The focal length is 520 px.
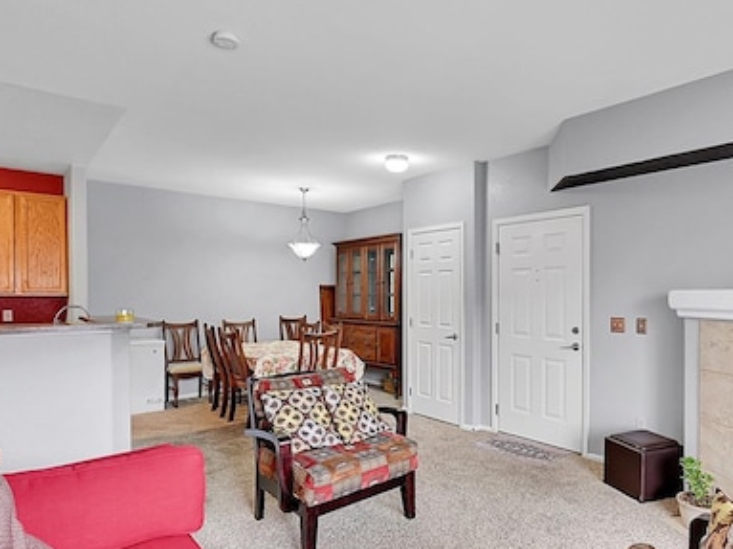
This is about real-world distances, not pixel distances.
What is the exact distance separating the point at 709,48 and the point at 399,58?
5.10 feet

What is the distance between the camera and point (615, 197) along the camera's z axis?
3.68m

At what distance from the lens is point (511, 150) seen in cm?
433

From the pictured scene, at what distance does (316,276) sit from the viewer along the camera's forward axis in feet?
25.7

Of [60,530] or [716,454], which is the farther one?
[716,454]

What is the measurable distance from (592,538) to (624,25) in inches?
101

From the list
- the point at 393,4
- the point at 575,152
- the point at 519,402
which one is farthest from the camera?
the point at 519,402

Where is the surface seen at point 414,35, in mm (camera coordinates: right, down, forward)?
(245, -1132, 2518)

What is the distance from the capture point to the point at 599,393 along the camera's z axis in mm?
3748

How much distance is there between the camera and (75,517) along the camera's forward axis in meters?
1.75

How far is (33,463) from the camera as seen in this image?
3.26 metres

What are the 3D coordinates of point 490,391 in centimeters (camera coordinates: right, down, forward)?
(119, 110, 469)

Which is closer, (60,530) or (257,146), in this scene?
(60,530)

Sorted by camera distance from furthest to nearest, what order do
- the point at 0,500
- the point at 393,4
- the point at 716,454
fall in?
the point at 716,454 > the point at 393,4 > the point at 0,500

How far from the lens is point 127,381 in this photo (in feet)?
11.8

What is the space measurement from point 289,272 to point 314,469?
5222 millimetres

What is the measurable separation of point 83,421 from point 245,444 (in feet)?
4.63

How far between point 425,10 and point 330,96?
3.75ft

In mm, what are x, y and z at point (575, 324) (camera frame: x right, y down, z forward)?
(1686, 403, 3943)

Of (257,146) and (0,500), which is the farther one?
(257,146)

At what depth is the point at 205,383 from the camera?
261 inches

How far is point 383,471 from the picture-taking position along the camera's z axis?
2710 mm

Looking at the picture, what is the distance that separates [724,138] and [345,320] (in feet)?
17.2
